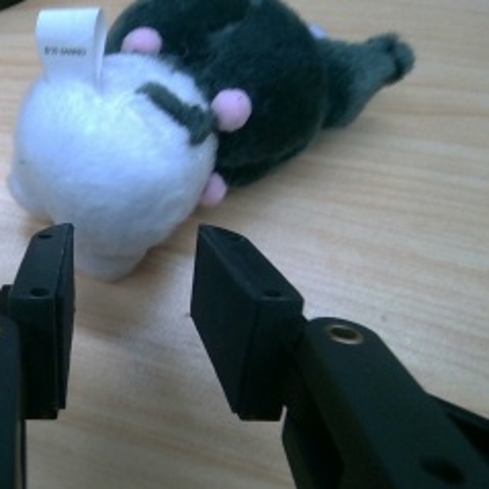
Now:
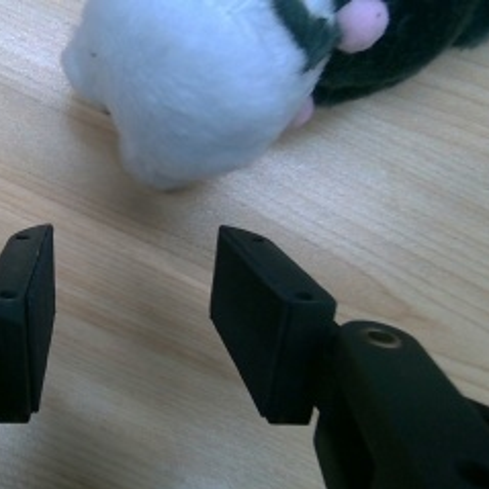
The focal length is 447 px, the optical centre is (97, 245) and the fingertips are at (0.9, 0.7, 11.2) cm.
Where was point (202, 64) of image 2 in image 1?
[101, 143]
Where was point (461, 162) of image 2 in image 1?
[381, 220]
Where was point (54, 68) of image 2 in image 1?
[6, 199]
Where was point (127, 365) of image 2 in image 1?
[104, 464]
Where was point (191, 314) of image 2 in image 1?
[161, 397]
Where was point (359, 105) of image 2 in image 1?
[274, 188]
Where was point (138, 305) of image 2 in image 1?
[106, 397]
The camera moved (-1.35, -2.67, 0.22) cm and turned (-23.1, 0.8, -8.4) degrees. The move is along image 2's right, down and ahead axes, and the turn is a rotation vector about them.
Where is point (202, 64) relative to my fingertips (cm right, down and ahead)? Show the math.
In image 1: (101, 143)
Lens distortion: small
Corrected for the turn = (101, 143) rotated by (23.1, -0.8, 8.4) degrees = (128, -77)
Shift in y = -77 - 64 = -141 px
Pixels from centre = -77 - 245 = -322 px
Depth = (focal length × move down - pixels from centre × move ahead) / shift = (447 × (-2.67) - (-322) × 0.22) / (-141) = (-1193.49 - (-70.84)) / (-141) = -1122.65 / (-141) = 8.0 cm
Right of the camera = (x - centre x) × depth / focal length = (202 - 97) × 8.0 / 447 = 1.9 cm
Down from the camera = (y - centre y) × depth / focal length = (64 - 245) × 8.0 / 447 = -3.2 cm
Offset = (right, down, depth) - fingertips = (1.9, -3.2, 8.0) - (0.9, 0.7, 11.2) = (1.0, -3.9, -3.2) cm
Is that point where the fingertips would close? no
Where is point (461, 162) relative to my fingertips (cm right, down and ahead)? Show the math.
In image 1: (381, 220)
Lens distortion: small
Corrected for the turn = (381, 220) rotated by (23.1, -0.8, 8.4) degrees = (412, 74)
Shift in y = 74 - 162 = -88 px
Pixels from centre = 74 - 245 = -171 px
Depth = (focal length × move down - pixels from centre × move ahead) / shift = (447 × (-2.67) - (-171) × 0.22) / (-88) = (-1193.49 - (-37.62)) / (-88) = -1155.87 / (-88) = 13.1 cm
Right of the camera = (x - centre x) × depth / focal length = (461 - 97) × 13.1 / 447 = 10.7 cm
Down from the camera = (y - centre y) × depth / focal length = (162 - 245) × 13.1 / 447 = -2.4 cm
Offset = (right, down, depth) - fingertips = (10.7, -2.4, 13.1) - (0.9, 0.7, 11.2) = (9.8, -3.1, 1.9) cm
Is that point where the fingertips would close? no
